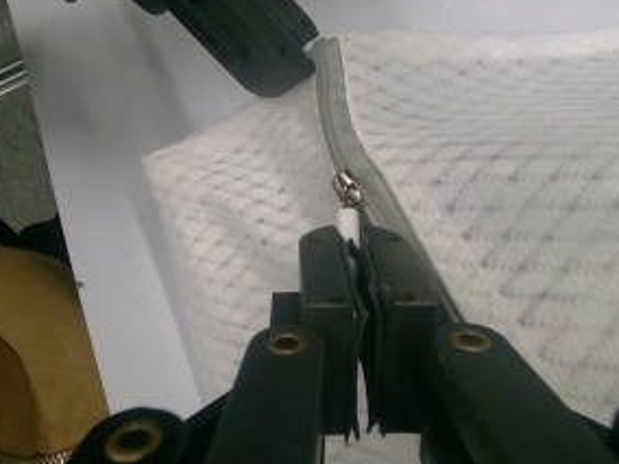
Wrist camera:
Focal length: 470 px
Who is nearer to the camera, the point at (569, 371) or the point at (561, 103)?

the point at (569, 371)

Give the depth of the point at (304, 299) relative to the camera.

~7.9 cm

If I'm looking through this camera, how far away is the point at (16, 430)?

~21.0 cm

Where along the depth axis is the point at (190, 94), counting from the camera?

~22.1 cm

The point at (275, 245) is it farther from camera than the point at (142, 210)? Yes or no?

no

distance the point at (561, 103) and the point at (304, 299)

~15.7 cm

Work out how far the point at (275, 245) is from the point at (190, 94).

~9.4 cm

